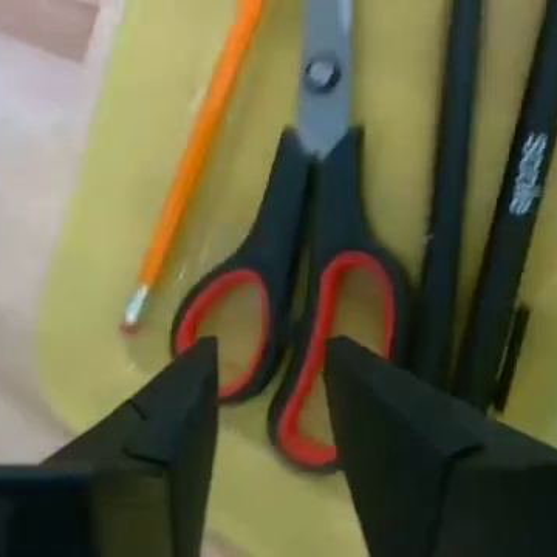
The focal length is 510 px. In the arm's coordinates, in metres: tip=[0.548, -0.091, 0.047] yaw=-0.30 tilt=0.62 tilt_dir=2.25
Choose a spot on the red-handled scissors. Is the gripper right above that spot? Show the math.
Red-handled scissors: at (307, 294)
Where the gripper would land: (349, 337)
Offset right in the picture ≈ -0.010 m
Offset up in the picture ≈ 0.013 m
Picture right, in the arm's axes = (cos(yaw), sin(yaw)) = (cos(-0.30), sin(-0.30)) = (0.955, -0.296)
Picture up, in the arm's axes = (-sin(yaw), cos(yaw)) = (0.296, 0.955)
Move = offset right × picture right + offset up × picture up = -0.010 × (0.955, -0.296) + 0.013 × (0.296, 0.955) = (-0.006, 0.015) m
Target = tip + move = (0.548, -0.091) + (-0.006, 0.015) = (0.542, -0.076) m
Length of the move = √((-0.006)² + 0.015²) = 0.016 m
Lined up (within 0.02 m)? 0.016 < 0.02, so yes
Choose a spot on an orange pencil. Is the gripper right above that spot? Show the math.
Orange pencil: at (198, 155)
Where the gripper would land: (349, 337)
Offset right in the picture ≈ -0.050 m
Offset up in the picture ≈ 0.058 m
Picture right, in the arm's axes = (cos(yaw), sin(yaw)) = (cos(-0.30), sin(-0.30)) = (0.955, -0.296)
Picture up, in the arm's axes = (-sin(yaw), cos(yaw)) = (0.296, 0.955)
Move = offset right × picture right + offset up × picture up = -0.050 × (0.955, -0.296) + 0.058 × (0.296, 0.955) = (-0.031, 0.070) m
Target = tip + move = (0.548, -0.091) + (-0.031, 0.070) = (0.517, -0.021) m
Length of the move = √((-0.031)² + 0.070²) = 0.077 m
Lined up (within 0.02 m)? 0.077 ≥ 0.02, so no
